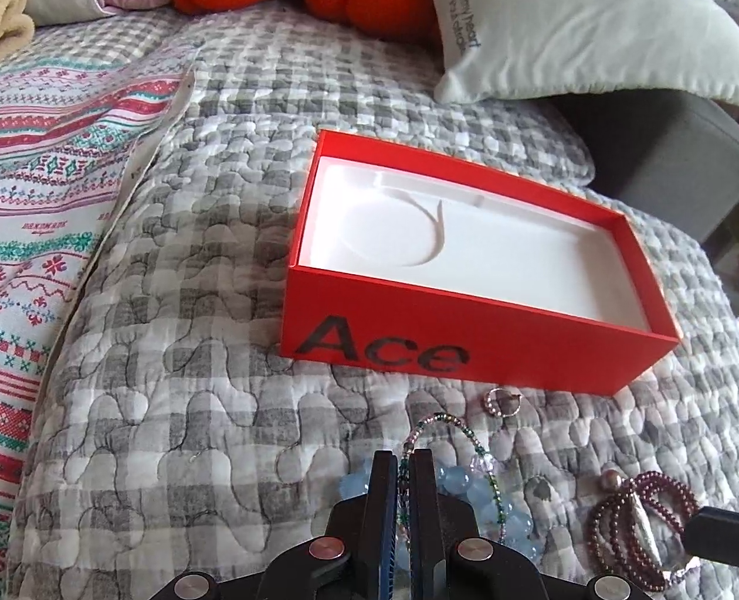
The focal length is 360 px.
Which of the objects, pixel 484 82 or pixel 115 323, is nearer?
pixel 115 323

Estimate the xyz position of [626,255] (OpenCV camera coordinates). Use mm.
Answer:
(143, -29, 213)

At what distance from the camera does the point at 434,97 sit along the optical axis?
41.2 centimetres

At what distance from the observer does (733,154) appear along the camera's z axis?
0.333m

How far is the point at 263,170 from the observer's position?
0.257 meters

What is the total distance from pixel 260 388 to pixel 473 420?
0.093 metres

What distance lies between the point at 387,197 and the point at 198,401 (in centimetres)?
12.6

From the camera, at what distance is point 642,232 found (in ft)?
1.087

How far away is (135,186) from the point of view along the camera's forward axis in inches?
9.73

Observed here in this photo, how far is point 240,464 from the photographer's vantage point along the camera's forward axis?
0.148 m

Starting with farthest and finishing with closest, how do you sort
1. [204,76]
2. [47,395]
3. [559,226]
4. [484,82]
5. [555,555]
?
[484,82]
[204,76]
[559,226]
[47,395]
[555,555]

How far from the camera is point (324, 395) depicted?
0.177m

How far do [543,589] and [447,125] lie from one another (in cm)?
39.8

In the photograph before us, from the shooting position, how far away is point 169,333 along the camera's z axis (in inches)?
6.93

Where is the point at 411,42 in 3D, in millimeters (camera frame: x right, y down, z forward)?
(50, -364, 530)

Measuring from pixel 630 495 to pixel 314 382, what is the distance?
0.159m

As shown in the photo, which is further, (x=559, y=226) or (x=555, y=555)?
(x=559, y=226)
